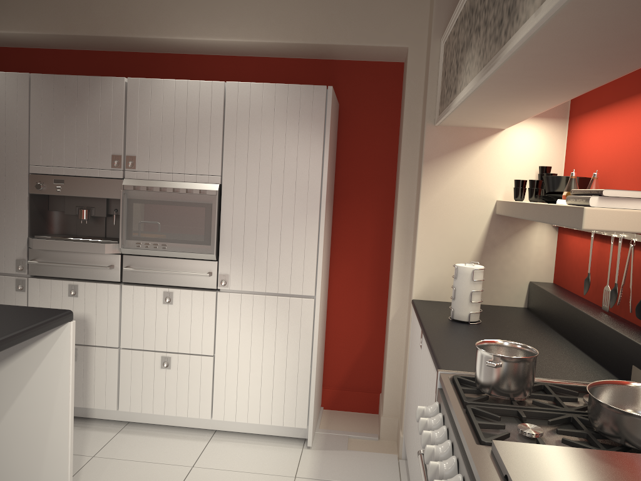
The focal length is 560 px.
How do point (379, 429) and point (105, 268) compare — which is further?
point (379, 429)

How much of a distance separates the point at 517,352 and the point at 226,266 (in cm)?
202

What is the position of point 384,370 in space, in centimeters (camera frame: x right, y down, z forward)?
(45, 94, 393)

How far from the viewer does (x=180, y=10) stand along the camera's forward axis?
3663mm

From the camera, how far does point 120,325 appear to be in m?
3.59

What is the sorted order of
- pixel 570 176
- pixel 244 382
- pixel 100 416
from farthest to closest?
pixel 100 416
pixel 244 382
pixel 570 176

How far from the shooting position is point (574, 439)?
1.57 meters

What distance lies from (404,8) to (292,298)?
1972mm

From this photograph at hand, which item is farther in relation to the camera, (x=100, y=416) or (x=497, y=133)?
(x=100, y=416)

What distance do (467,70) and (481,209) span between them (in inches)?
46.8

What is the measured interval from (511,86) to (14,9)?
342cm

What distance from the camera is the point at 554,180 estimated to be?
2.69 meters

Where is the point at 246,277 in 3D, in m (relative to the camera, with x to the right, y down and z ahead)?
(-0.46, 0.25, 3.46)

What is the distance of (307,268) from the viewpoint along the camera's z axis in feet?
11.2

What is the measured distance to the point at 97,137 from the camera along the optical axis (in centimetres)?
347

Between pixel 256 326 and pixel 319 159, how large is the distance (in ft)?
3.65

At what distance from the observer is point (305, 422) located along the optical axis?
351 centimetres

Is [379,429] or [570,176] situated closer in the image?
[570,176]

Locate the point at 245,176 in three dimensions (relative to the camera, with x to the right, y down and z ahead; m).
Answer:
(-0.46, -0.37, 3.41)

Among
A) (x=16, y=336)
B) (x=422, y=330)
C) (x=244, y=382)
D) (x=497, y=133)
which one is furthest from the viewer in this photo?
(x=244, y=382)

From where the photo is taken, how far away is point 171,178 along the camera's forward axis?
3455mm

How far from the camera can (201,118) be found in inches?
134

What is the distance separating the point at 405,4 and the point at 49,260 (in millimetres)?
2804
